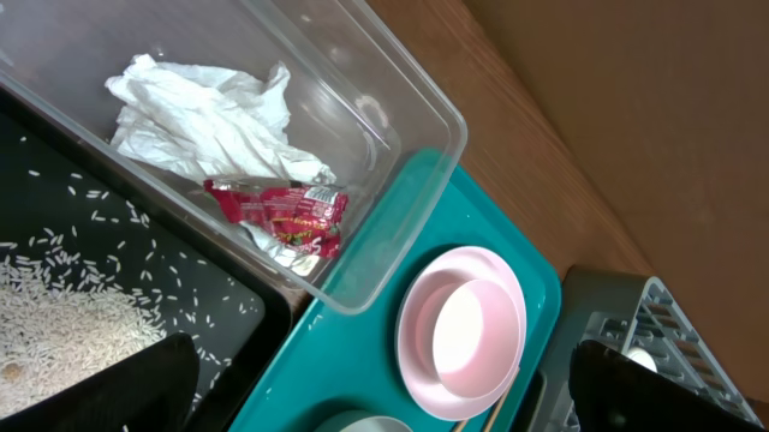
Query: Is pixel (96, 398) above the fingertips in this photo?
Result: No.
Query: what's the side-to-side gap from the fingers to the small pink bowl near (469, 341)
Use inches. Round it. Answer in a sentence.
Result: Seen from the wrist camera, the small pink bowl near (469, 341) is offset from the fingertips by 4 in to the right.
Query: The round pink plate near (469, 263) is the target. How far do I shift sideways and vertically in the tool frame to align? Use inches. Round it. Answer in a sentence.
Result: The alignment correction needed for the round pink plate near (469, 263) in the tool frame is 4 in to the right and 7 in down.
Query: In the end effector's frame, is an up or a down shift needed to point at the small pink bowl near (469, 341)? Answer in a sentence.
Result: In the gripper frame, the vertical direction toward the small pink bowl near (469, 341) is down.
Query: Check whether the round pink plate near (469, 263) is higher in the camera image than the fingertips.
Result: Yes.
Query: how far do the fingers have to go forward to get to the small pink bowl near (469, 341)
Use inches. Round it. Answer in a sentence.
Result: The approach depth from the fingertips to the small pink bowl near (469, 341) is about 10 in.
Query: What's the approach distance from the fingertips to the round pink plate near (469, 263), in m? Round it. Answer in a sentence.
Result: In the pointing direction, the distance still to close between the jaws and the round pink plate near (469, 263) is 0.30 m.
